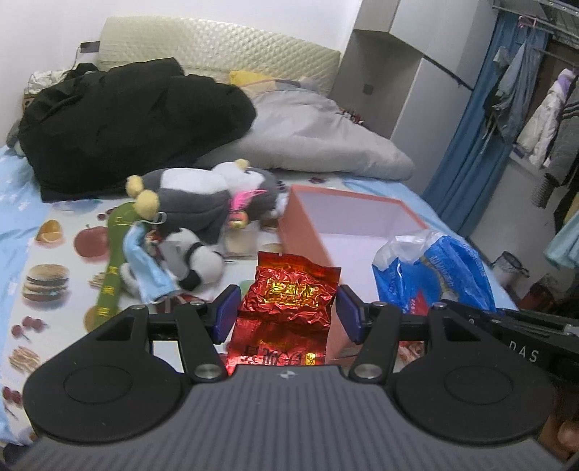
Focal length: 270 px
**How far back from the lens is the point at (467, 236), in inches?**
Roughly 83.7 inches.

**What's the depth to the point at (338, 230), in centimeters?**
Roughly 65.4 centimeters.

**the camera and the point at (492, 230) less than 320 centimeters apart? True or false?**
True.

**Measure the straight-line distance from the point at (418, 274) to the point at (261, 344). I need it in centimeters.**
Roughly 13.0 centimeters.

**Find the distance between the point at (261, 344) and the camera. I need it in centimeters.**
Roughly 13.8 centimeters.

